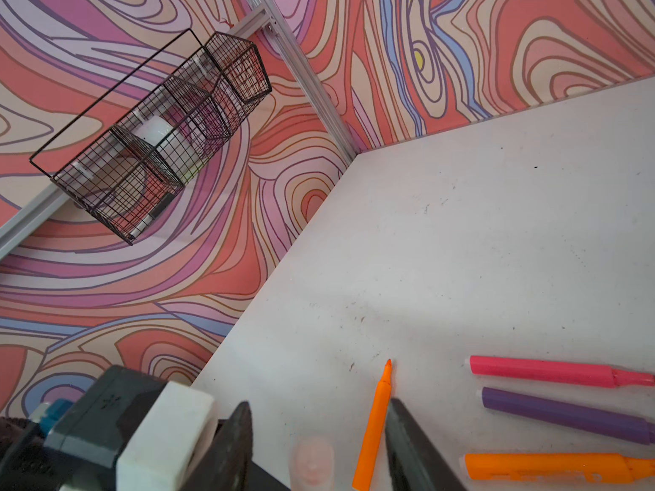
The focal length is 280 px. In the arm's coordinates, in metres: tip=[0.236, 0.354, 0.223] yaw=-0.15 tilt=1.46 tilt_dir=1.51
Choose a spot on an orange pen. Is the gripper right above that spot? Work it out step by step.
Orange pen: pixel (362, 476)
Going straight down, the gripper lands: below the picture
Error right in the picture ≈ -0.086 m
Error up in the picture ≈ 0.054 m
Picture right, in the arm's axes = (cos(yaw), sin(yaw)) = (cos(-0.15), sin(-0.15)) = (0.989, -0.149)
Picture up, in the arm's axes = (-sin(yaw), cos(yaw)) = (0.149, 0.989)
Move = error right × picture right + error up × picture up = -0.086 × (0.989, -0.149) + 0.054 × (0.149, 0.989) = (-0.077, 0.066) m
New position = tip + move = (0.236, 0.354) + (-0.077, 0.066) = (0.159, 0.420) m
Length of the move = √((-0.077)² + 0.066²) = 0.101 m
Lined up (within 0.02 m)? 0.101 ≥ 0.02, so no
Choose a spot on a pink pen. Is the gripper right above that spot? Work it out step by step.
Pink pen: pixel (602, 376)
Going straight down, the gripper lands: below the picture
Error right in the picture ≈ 0.117 m
Error up in the picture ≈ 0.069 m
Picture right, in the arm's axes = (cos(yaw), sin(yaw)) = (cos(-0.15), sin(-0.15)) = (0.989, -0.149)
Picture up, in the arm's axes = (-sin(yaw), cos(yaw)) = (0.149, 0.989)
Move = error right × picture right + error up × picture up = 0.117 × (0.989, -0.149) + 0.069 × (0.149, 0.989) = (0.126, 0.051) m
New position = tip + move = (0.236, 0.354) + (0.126, 0.051) = (0.362, 0.405) m
Length of the move = √(0.126² + 0.051²) = 0.136 m
Lined up (within 0.02 m)? 0.136 ≥ 0.02, so no
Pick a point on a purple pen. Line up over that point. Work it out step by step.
Purple pen: pixel (625, 427)
Going straight down, the gripper lands: below the picture
Error right in the picture ≈ 0.108 m
Error up in the picture ≈ 0.040 m
Picture right, in the arm's axes = (cos(yaw), sin(yaw)) = (cos(-0.15), sin(-0.15)) = (0.989, -0.149)
Picture up, in the arm's axes = (-sin(yaw), cos(yaw)) = (0.149, 0.989)
Move = error right × picture right + error up × picture up = 0.108 × (0.989, -0.149) + 0.040 × (0.149, 0.989) = (0.113, 0.023) m
New position = tip + move = (0.236, 0.354) + (0.113, 0.023) = (0.349, 0.377) m
Length of the move = √(0.113² + 0.023²) = 0.115 m
Already lined up (within 0.02 m)? 0.115 ≥ 0.02, so no
